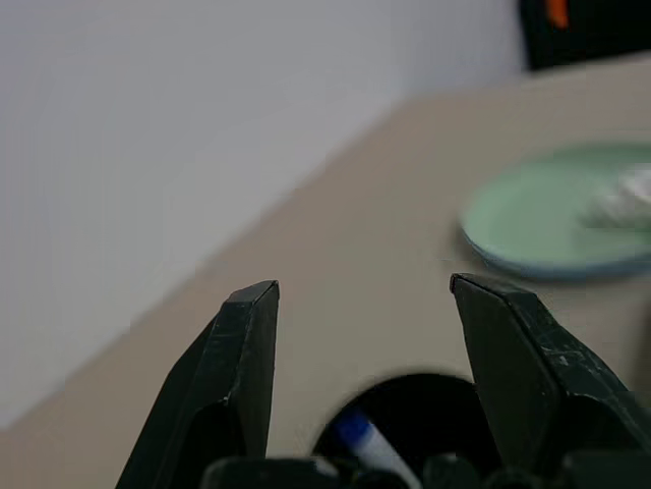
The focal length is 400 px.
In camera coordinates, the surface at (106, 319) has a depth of 0.510 m.
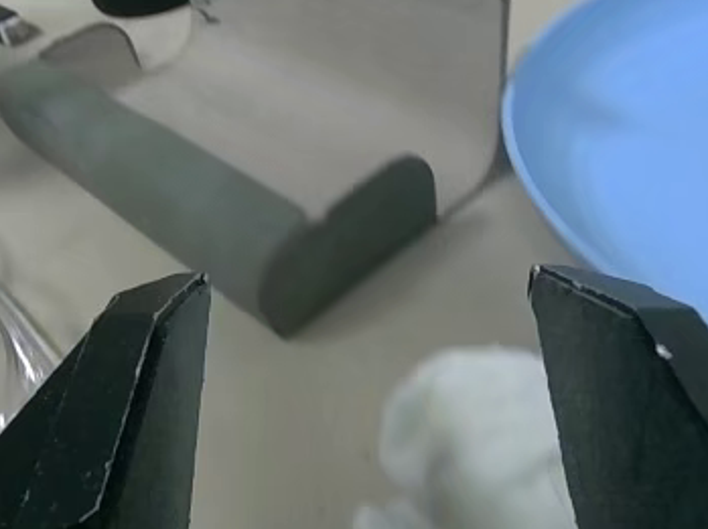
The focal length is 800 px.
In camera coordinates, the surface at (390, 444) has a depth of 0.152 m.
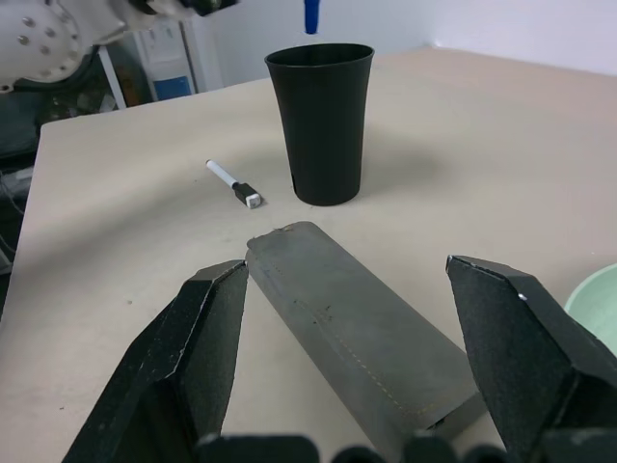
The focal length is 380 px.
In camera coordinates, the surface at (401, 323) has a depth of 0.171 m.
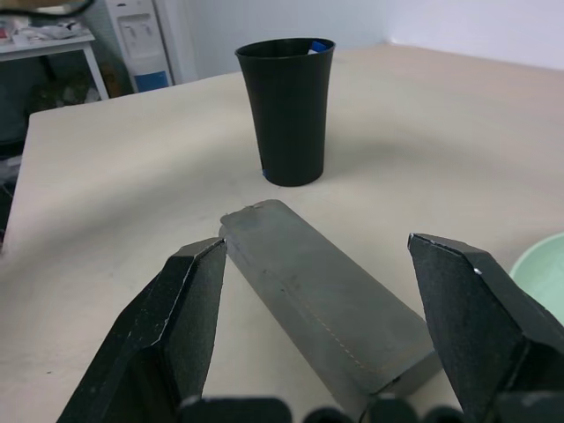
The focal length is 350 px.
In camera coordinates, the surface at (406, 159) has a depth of 0.336 m.
